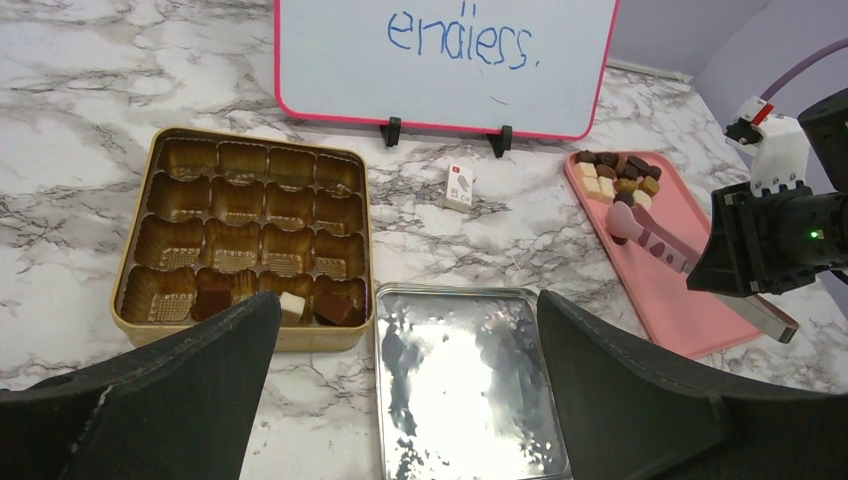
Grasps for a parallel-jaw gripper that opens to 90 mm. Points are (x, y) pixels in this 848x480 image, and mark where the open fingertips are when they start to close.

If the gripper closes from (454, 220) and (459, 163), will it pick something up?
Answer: Yes

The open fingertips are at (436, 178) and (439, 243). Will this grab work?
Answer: No

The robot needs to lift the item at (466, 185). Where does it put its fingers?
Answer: [[435, 183], [474, 196]]

